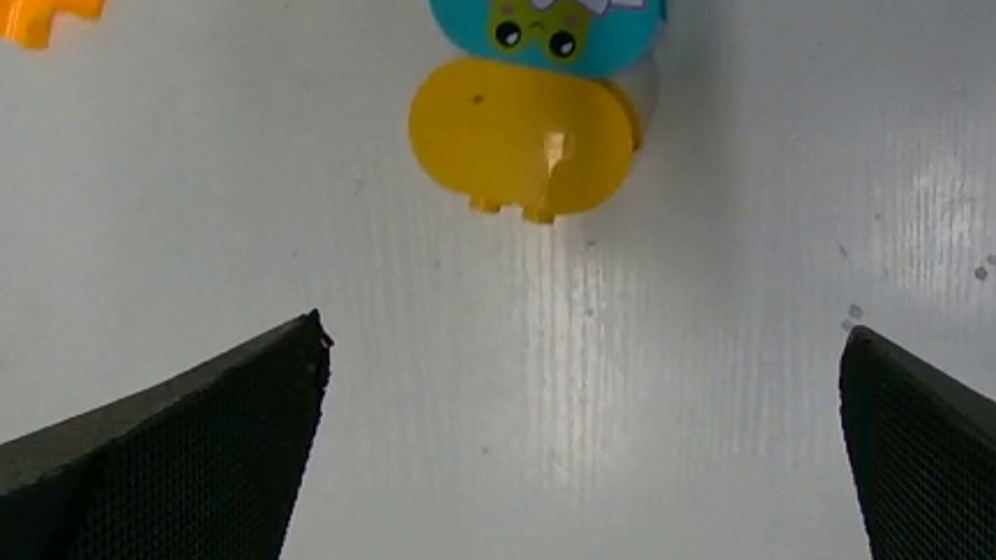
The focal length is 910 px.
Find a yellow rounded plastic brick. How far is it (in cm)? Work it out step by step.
Location: (540, 141)
Edges: (411, 120), (630, 164)
Size in pixels = √((630 − 411)² + (164 − 120)²) = 223 px
Actual size ≈ 6.3 cm
Depth = focal length × actual size ÷ size in pixels = 910 × 6.3 ÷ 223 = 25.7 cm
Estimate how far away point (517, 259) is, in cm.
28.8
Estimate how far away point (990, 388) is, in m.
0.277
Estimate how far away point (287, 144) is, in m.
0.290
